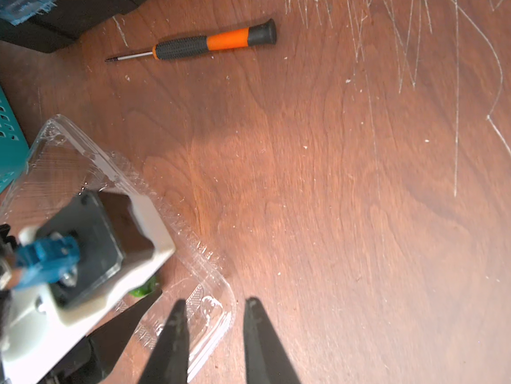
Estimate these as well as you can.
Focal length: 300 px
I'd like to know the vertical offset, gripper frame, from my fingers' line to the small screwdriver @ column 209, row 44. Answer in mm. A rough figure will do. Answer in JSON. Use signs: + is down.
{"down_mm": -56}
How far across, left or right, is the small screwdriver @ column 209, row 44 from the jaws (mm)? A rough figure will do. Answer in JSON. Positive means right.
{"right_mm": -13}
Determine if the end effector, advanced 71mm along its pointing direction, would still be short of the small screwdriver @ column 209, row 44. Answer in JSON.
{"estimate": true}
